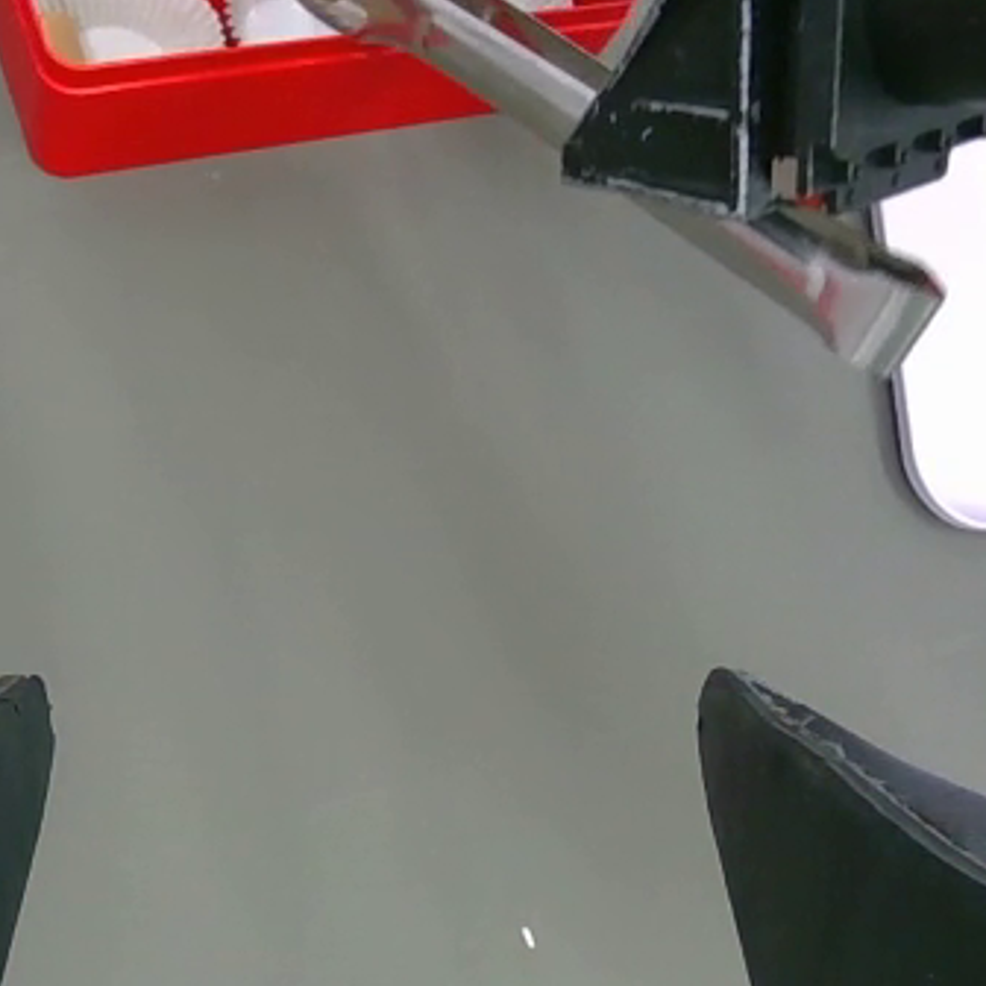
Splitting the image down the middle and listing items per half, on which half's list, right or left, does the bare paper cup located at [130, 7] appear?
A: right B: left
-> B
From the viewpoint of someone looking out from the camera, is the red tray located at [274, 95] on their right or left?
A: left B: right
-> A
